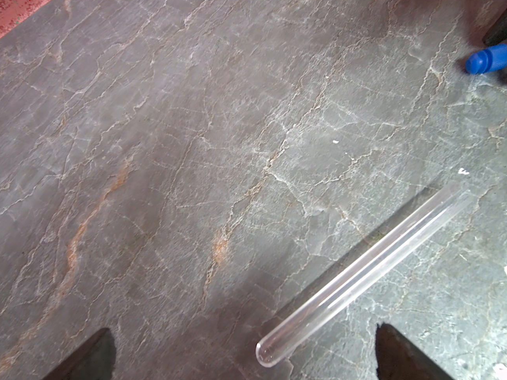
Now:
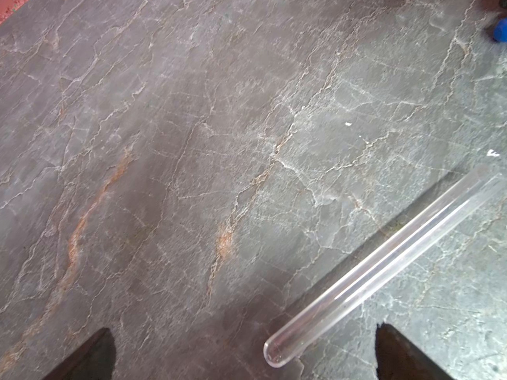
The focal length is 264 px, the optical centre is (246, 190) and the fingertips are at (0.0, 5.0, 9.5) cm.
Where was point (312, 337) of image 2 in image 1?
[301, 339]
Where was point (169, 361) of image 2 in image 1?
[165, 363]
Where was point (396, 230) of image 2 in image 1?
[378, 240]
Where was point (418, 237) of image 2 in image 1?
[397, 246]
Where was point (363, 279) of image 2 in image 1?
[348, 285]
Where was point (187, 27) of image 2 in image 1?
[187, 47]
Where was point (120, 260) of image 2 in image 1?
[118, 266]
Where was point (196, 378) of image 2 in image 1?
[190, 379]
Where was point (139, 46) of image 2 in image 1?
[141, 62]
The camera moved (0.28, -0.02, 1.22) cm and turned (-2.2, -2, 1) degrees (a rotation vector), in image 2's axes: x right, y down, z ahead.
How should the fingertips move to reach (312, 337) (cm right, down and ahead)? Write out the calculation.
Match in image 1: (301, 339)
Lens distortion: small, but non-square pixels can throw off triangulation
Estimated depth: about 13.8 cm
Right of the camera: about 3.5 cm
Down from the camera: about 7.2 cm
Offset = (right, down, depth) - fingertips = (3.5, 7.2, 13.8) - (0.0, 5.0, 9.5) = (3.5, 2.2, 4.3) cm
Between the fingers? no
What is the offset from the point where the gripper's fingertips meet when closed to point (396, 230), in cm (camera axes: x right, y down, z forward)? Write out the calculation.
Match in image 1: (378, 240)
Lens distortion: small
Without the rotation = (378, 240) rotated by (2.2, 2, -1) degrees = (390, 228)
Shift in x = 390 - 396 = -6 px, too small to triangulate
Estimated depth: about 15.0 cm
Right of the camera = (x - centre x) * depth / focal length = (396 - 246) * 15.0 / 264 = 8.5 cm
Down from the camera = (y - centre y) * depth / focal length = (230 - 190) * 15.0 / 264 = 2.3 cm
Offset = (right, down, depth) - fingertips = (8.5, 2.3, 15.0) - (0.0, 5.0, 9.5) = (8.5, -2.7, 5.5) cm
Between the fingers? no
